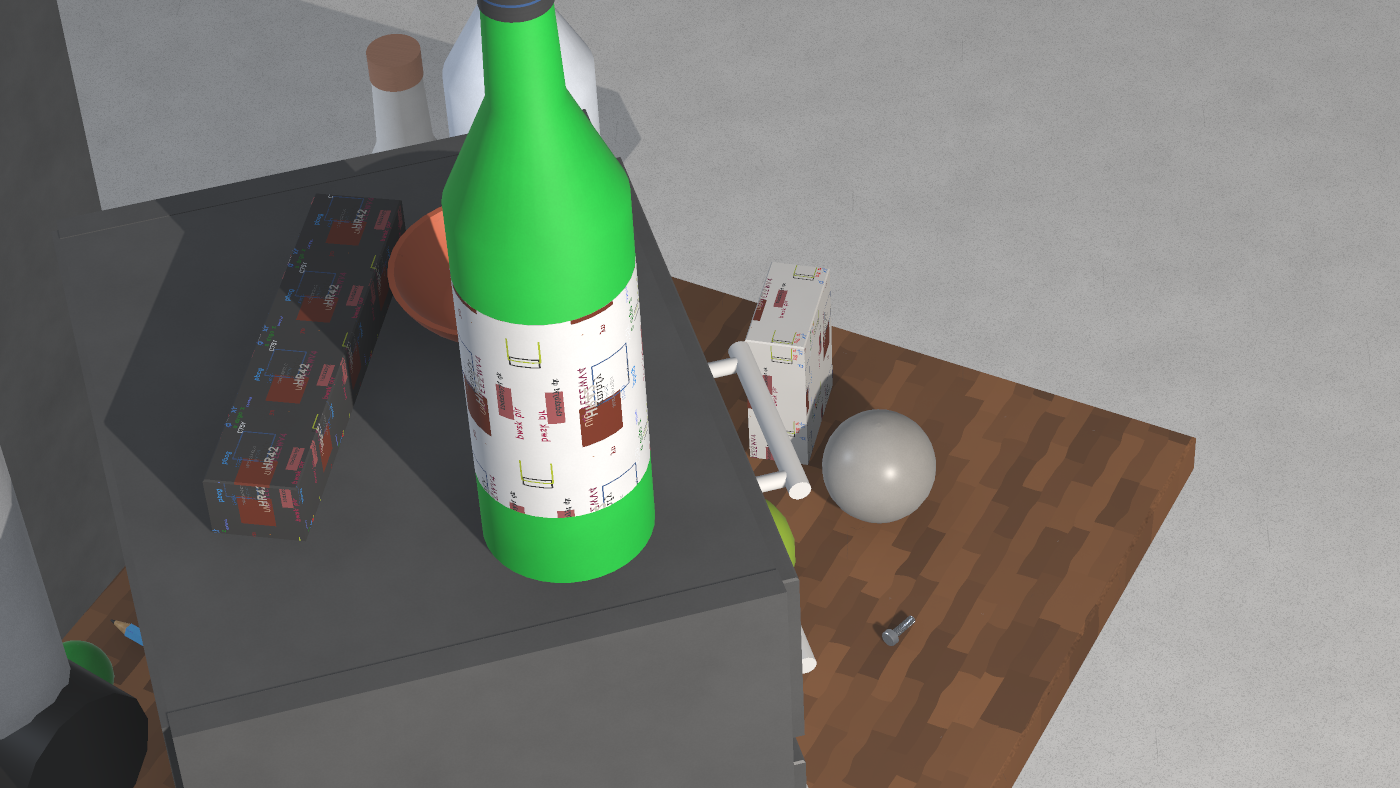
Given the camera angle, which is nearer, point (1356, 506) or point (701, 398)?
point (701, 398)

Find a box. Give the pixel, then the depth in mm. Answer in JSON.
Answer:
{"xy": [793, 353], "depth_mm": 2004}

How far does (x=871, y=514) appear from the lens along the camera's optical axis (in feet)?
6.554

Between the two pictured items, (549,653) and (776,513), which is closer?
(549,653)

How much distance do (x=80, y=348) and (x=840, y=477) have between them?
0.542 m

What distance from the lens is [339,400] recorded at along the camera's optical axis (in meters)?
1.540

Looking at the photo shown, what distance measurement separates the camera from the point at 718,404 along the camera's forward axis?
1580mm

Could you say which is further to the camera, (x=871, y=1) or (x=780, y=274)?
(x=871, y=1)

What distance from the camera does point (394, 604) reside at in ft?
4.840

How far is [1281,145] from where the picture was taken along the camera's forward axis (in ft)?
11.208

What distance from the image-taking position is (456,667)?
1.447 meters

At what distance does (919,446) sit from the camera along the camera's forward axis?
1994 mm

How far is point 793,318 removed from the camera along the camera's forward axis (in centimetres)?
201.8

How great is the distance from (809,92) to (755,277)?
28.8 centimetres

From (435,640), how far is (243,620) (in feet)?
0.278

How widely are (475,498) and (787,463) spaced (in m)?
0.171

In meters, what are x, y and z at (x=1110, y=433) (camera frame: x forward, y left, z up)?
(2.074, -0.248, -0.024)

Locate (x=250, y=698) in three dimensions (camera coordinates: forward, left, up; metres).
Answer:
(1.439, 0.188, -0.127)
